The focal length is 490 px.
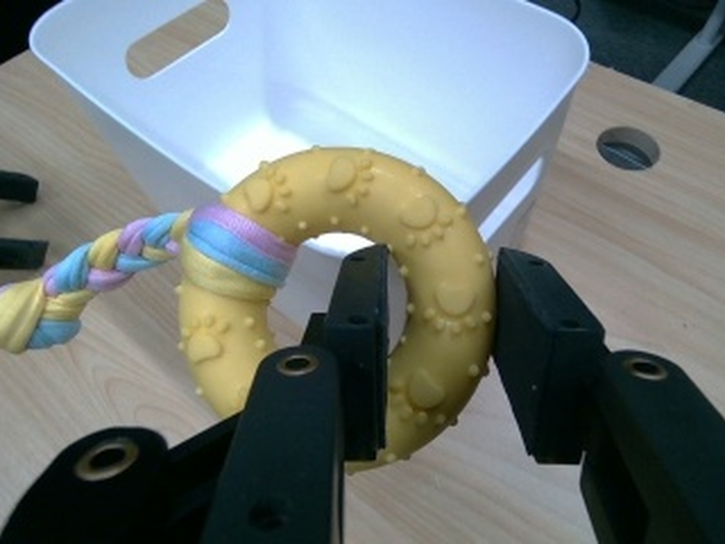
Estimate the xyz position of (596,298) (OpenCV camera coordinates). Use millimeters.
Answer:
(157, 17, 316)

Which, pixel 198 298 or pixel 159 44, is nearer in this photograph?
pixel 198 298

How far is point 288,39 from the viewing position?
39.0 cm

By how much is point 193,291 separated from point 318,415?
2.09 inches

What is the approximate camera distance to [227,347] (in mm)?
102

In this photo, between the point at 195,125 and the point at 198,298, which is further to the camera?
the point at 195,125

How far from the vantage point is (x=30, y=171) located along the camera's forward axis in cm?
43.3

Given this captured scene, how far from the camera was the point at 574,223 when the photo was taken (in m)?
0.350

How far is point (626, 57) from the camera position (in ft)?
4.522

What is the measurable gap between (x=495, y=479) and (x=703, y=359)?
15.2 cm

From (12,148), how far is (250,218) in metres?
0.456

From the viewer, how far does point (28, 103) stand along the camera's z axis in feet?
1.573

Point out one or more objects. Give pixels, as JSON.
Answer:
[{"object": "yellow ring toy", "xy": [449, 295]}]

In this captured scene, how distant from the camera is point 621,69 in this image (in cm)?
135.4

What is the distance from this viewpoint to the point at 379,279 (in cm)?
9.2

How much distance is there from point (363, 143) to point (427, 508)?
270 mm

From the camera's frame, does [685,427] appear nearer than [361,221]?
Yes

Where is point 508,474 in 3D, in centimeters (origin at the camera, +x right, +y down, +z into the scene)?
(8.1, 11.3, 26.6)
